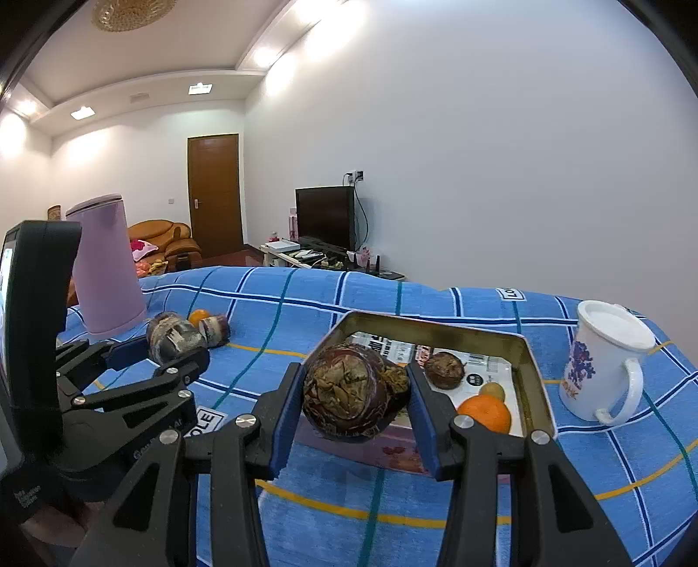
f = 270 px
Operator: Need the farther of the surface at 182,183 and the dark wrinkled fruit at 445,371 from the camera.
Robot: surface at 182,183
Operator: Could you estimate how far the surface at 323,373 is from the camera (mm)? Just the number.
Robot: 103
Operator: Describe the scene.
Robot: A black gripper holds a dark, wrinkled round item over a table with a blue checked cloth. An open tin, a white mug and a lilac cylinder stand on the table. Behind it are a television, a brown sofa and a wooden door in a room with pale walls.
Operator: Report the depth value at the surface at 556,214. Answer in mm. Just the number.
Robot: 834
Operator: Does the pink tin at 539,384 fall at a range of less than 100 mm from the camera? Return a boolean.
Robot: False
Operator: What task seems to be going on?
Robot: Moving a dark wrinkled item with a gripper
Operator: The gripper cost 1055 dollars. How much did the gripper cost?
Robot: The gripper cost 1055 dollars.
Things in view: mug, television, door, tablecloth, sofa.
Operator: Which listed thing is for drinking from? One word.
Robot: Mug
